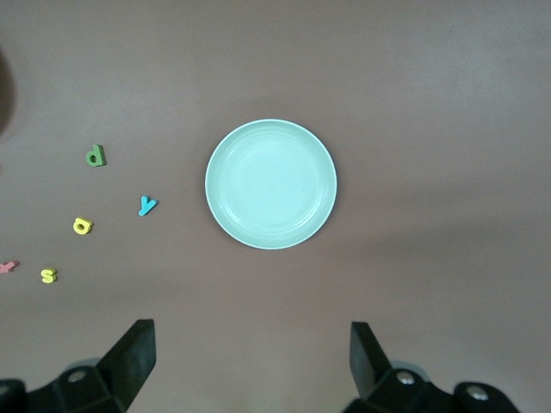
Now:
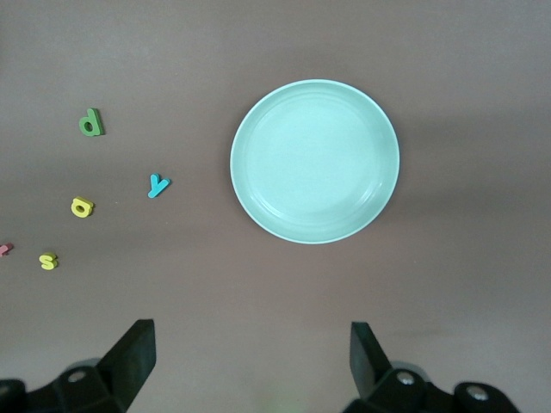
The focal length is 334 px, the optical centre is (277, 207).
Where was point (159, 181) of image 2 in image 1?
[148, 201]
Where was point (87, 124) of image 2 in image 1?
[92, 157]
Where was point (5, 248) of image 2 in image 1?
[12, 264]
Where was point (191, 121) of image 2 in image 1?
[175, 153]
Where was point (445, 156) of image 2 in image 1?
[373, 175]
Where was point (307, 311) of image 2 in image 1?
[274, 313]
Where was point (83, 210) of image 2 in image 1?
[83, 228]
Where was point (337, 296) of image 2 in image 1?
[298, 298]
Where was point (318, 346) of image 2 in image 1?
[286, 347]
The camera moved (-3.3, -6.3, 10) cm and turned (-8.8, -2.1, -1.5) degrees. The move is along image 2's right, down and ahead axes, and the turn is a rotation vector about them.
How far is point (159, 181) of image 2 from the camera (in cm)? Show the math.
Same point in image 1: (148, 201)
Lens distortion: small
Corrected for the turn = (148, 201) rotated by (8.8, 2.1, 1.5) degrees = (161, 146)
Parallax in y = 146 - 181 = -35 px
Pixels from centre = 146 - 207 = -61 px
Depth = (focal length × move down - pixels from centre × move ahead) / parallax = (334 × (-6.3) - (-61) × 10) / (-35) = (-2104.2 - (-610)) / (-35) = -1494.2 / (-35) = 42.7 cm
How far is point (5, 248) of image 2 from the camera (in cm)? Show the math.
Same point in image 1: (12, 264)
Lens distortion: small
Corrected for the turn = (12, 264) rotated by (8.8, 2.1, 1.5) degrees = (34, 205)
Parallax in y = 205 - 248 = -43 px
Pixels from centre = 205 - 207 = -2 px
Depth = (focal length × move down - pixels from centre × move ahead) / parallax = (334 × (-6.3) - (-2) × 10) / (-43) = (-2104.2 - (-20)) / (-43) = -2084.2 / (-43) = 48.5 cm
